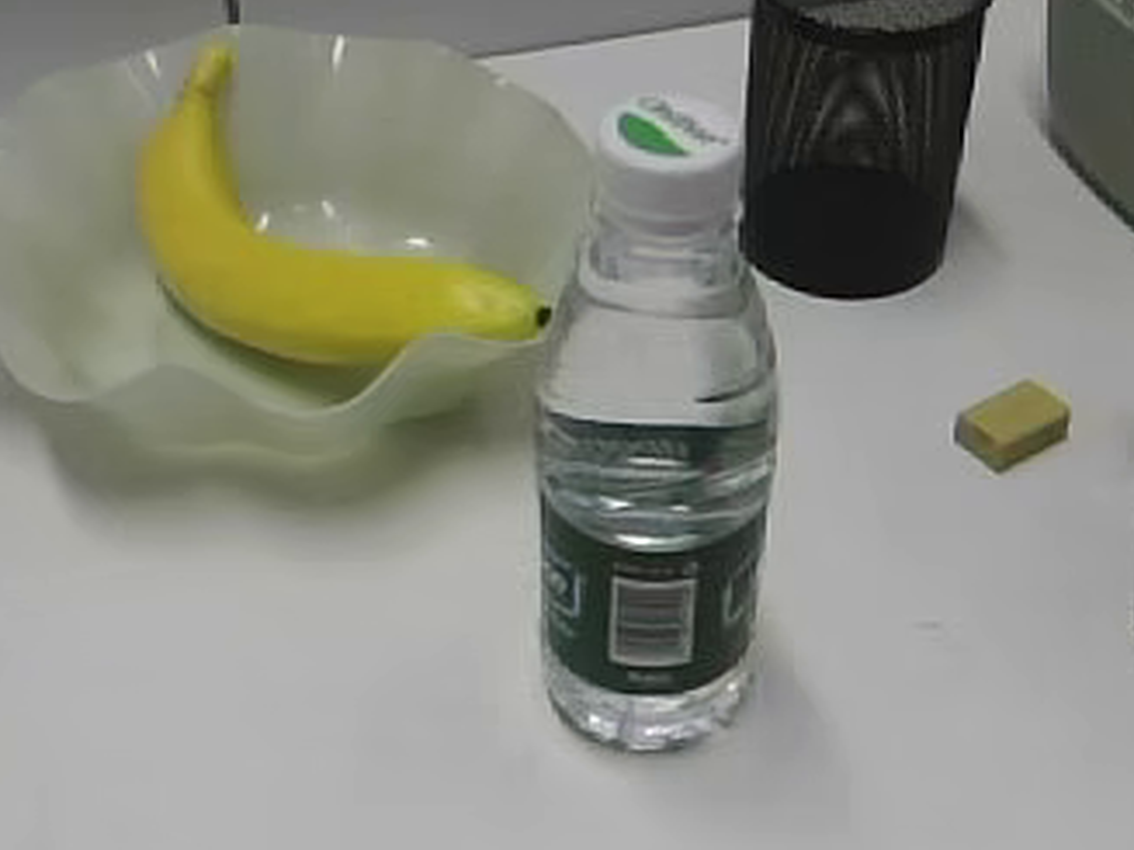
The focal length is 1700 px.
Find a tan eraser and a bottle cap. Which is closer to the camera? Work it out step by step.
Tan eraser: pixel (1024, 418), depth ≈ 54.2 cm
Bottle cap: pixel (671, 157), depth ≈ 33.9 cm
Comparison: 33.9 < 54.2
Closer: bottle cap
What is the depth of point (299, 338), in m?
0.527
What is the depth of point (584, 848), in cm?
43.1
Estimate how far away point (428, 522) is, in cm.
51.0
